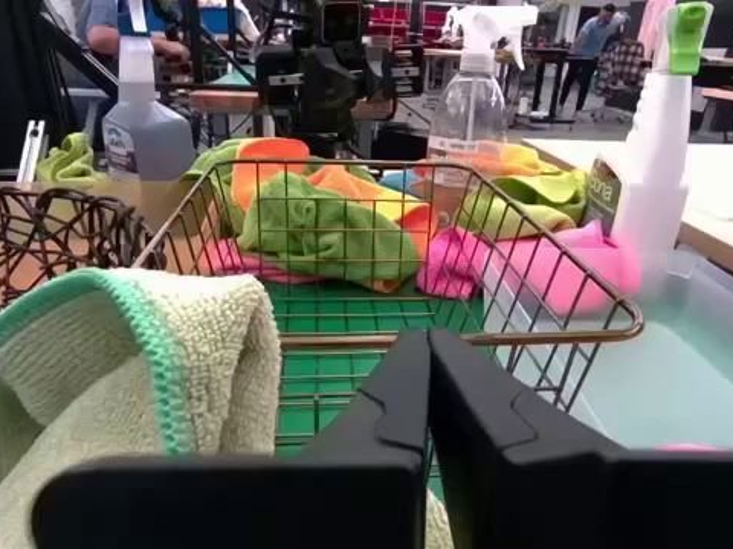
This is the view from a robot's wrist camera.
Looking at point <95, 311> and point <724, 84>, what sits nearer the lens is point <95, 311>.
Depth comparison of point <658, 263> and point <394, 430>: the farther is point <658, 263>.
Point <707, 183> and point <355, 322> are 736 millimeters apart.
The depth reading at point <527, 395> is 72 millimeters.
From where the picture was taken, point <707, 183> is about 822 millimeters away.
